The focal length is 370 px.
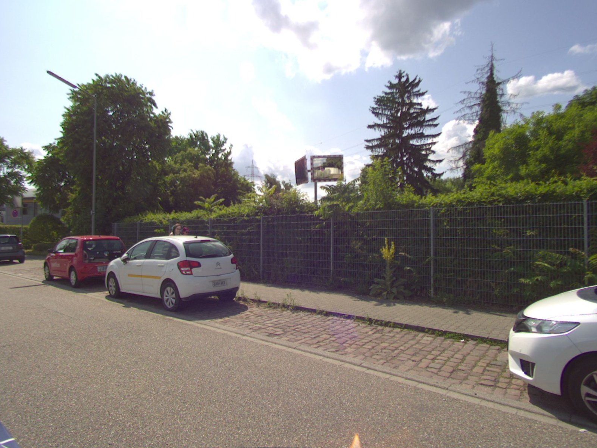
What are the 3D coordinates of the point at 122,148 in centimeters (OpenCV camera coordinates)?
(-1044, -433, 2138)

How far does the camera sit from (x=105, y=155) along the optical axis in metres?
21.1

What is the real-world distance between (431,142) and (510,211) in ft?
130

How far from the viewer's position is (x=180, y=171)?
27.2 m

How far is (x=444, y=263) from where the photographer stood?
817cm

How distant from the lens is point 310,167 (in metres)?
10.4

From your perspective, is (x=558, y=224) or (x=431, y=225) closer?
(x=558, y=224)

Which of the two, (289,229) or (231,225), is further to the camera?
(231,225)

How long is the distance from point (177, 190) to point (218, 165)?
14.6 ft

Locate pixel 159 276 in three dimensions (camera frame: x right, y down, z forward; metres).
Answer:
(-2.89, 1.05, 7.57)

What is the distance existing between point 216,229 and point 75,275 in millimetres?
4825

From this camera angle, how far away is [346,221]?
32.6 ft

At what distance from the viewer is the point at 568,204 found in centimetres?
747

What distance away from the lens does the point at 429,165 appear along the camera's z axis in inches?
1778

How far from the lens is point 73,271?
10361 mm

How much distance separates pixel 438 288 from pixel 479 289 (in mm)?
760

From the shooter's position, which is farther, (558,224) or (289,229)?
(289,229)

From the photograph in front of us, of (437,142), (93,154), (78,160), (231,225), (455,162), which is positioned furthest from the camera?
(437,142)

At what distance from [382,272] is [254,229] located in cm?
444

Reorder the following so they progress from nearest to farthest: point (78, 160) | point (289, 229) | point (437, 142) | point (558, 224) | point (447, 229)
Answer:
point (558, 224) < point (447, 229) < point (289, 229) < point (78, 160) < point (437, 142)

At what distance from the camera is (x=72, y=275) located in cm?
1032

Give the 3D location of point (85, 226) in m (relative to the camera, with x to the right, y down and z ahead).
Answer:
(-11.46, 0.13, 19.24)

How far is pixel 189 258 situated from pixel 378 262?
173 inches
